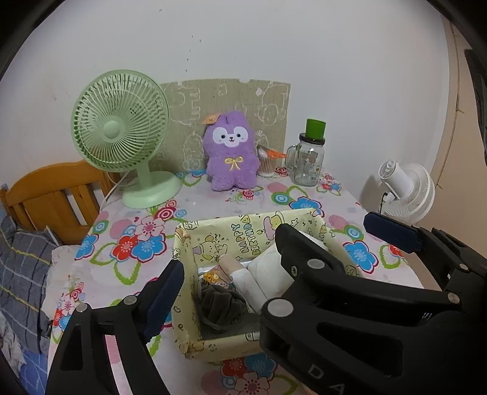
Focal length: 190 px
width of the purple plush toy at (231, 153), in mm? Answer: Maybe 126 mm.
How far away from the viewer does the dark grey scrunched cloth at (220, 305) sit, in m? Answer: That's 0.181 m.
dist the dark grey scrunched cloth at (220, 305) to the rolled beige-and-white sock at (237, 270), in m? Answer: The distance is about 0.055 m.
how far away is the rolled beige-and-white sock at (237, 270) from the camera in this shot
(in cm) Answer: It's about 22.7 cm away.
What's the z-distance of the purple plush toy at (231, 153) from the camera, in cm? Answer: Close to 44.2 cm.
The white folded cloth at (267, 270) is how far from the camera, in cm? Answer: Close to 21.5 cm.
